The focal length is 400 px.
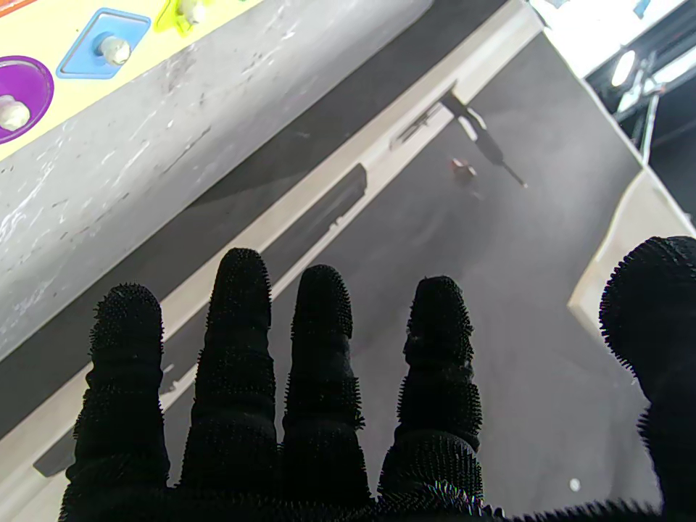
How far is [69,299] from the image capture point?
16.39 inches

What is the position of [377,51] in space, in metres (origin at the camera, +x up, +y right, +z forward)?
(0.389, 0.052, 0.749)

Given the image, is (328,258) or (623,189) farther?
(623,189)

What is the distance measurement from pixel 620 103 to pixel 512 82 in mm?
3346

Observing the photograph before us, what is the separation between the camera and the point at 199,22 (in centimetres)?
23.4

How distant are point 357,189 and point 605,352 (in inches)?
24.18

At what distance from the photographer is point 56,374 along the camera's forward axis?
407 mm

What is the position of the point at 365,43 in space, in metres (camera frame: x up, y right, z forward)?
(0.348, 0.027, 0.644)

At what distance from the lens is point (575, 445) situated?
0.744 metres

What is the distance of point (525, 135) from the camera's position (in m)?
0.892

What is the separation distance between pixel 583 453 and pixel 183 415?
705mm

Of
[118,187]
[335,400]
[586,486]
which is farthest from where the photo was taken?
[586,486]

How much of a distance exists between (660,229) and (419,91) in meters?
0.727

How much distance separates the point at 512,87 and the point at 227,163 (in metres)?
0.697

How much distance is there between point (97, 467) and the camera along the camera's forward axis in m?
0.082

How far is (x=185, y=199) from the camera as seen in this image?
19.42 inches

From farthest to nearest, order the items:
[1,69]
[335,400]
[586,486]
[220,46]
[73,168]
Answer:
[586,486], [220,46], [73,168], [1,69], [335,400]

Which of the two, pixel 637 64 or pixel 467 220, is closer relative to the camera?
pixel 467 220

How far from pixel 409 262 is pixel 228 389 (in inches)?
23.51

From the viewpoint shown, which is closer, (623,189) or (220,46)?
(220,46)

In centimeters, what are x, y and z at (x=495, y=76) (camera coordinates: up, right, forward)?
(39.9, 31.6, 89.2)

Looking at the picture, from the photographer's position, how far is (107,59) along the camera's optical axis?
19.1cm

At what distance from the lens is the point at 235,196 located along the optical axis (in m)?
0.558
